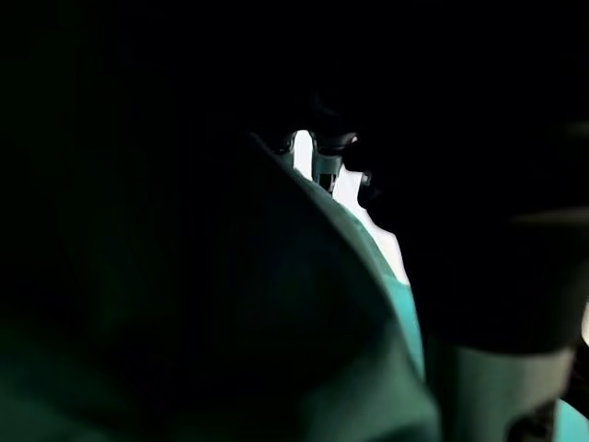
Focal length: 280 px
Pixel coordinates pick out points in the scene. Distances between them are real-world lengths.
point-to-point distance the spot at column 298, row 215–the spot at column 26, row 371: 7.5 centimeters
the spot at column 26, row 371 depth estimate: 6.4 centimeters
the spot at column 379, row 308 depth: 7.8 centimeters
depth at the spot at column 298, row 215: 8.0 centimeters
